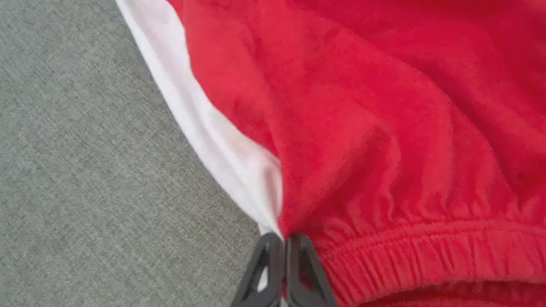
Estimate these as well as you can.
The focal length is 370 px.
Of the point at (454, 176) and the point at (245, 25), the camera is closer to the point at (454, 176).
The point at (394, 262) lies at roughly 10.7 centimetres from the camera.
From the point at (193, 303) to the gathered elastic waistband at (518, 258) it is 10.9 centimetres.
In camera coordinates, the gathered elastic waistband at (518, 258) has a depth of 10.4 centimetres.
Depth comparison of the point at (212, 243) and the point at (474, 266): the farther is the point at (212, 243).
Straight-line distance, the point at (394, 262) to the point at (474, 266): 2.3 centimetres.
